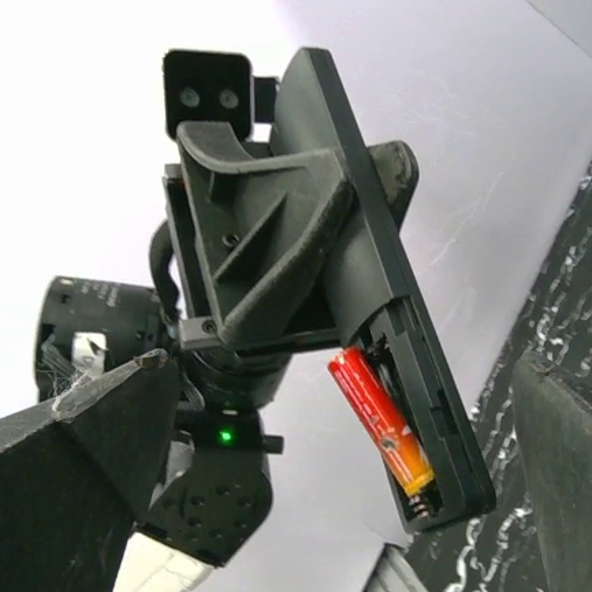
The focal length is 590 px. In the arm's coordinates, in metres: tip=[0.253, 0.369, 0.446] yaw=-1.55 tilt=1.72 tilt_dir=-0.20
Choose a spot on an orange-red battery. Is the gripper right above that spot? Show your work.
Orange-red battery: pixel (380, 416)
Spot straight below the gripper: (399, 395)
Gap right in the picture ≈ -0.007 m
Gap up in the picture ≈ -0.003 m
Picture right, in the arm's axes = (cos(yaw), sin(yaw)) = (cos(-1.55), sin(-1.55)) = (0.021, -1.000)
Picture up, in the arm's axes = (-sin(yaw), cos(yaw)) = (1.000, 0.021)
Move = gap right × picture right + gap up × picture up = -0.007 × (0.021, -1.000) + (-0.003) × (1.000, 0.021) = (-0.003, 0.007) m
Target = tip + move = (0.253, 0.369) + (-0.003, 0.007) = (0.250, 0.376) m
Length of the move = √((-0.003)² + 0.007²) = 0.008 m
Lined up (within 0.02 m)? 0.008 < 0.02, so yes
